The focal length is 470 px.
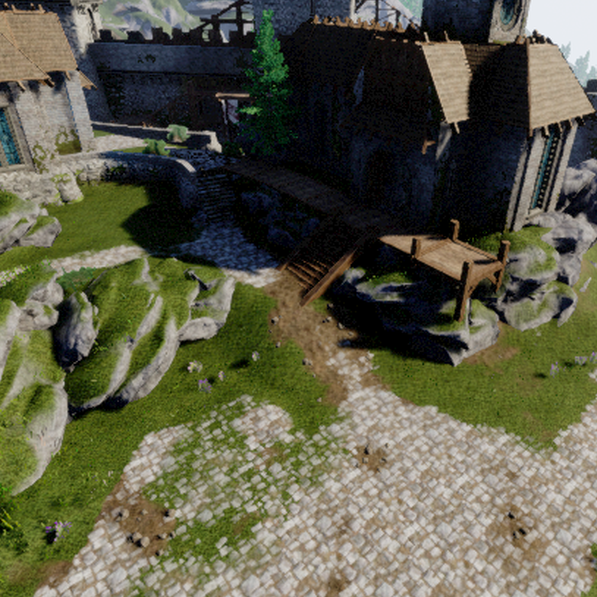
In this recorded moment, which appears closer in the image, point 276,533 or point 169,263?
point 276,533

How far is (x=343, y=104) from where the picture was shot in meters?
30.3

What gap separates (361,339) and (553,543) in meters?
11.2

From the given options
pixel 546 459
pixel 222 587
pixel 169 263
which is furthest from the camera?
pixel 169 263

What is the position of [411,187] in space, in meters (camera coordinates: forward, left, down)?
(24.21, -6.08, -5.98)

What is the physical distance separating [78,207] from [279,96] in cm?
1532

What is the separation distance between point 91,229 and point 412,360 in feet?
69.0

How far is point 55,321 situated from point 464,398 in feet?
58.0

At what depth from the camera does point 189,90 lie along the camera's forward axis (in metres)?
49.9

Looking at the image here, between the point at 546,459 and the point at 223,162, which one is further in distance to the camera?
the point at 223,162

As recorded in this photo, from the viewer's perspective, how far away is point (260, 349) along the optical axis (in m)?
22.4

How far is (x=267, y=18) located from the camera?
98.2 feet

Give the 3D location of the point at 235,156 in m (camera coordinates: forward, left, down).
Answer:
(37.11, 4.76, -11.20)

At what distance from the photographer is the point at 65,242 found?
28709 mm

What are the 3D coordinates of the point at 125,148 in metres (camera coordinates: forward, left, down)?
(37.88, 13.18, -11.71)

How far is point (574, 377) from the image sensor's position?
2062 cm

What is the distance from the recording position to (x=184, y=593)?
47.4ft

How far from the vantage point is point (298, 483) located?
1711 centimetres

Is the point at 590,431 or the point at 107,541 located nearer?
the point at 107,541

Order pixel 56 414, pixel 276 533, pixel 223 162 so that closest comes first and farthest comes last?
pixel 276 533
pixel 56 414
pixel 223 162

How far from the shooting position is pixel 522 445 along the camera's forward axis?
17752 mm

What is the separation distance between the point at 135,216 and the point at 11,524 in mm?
20023

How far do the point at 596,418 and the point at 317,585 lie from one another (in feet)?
43.1
